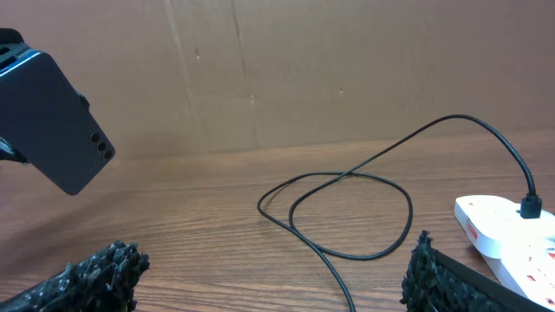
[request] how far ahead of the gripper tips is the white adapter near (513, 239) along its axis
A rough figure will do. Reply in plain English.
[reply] Still 5 inches.
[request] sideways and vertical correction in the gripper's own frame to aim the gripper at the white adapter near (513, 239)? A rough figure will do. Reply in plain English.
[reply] It's 9 inches to the right and 4 inches down.
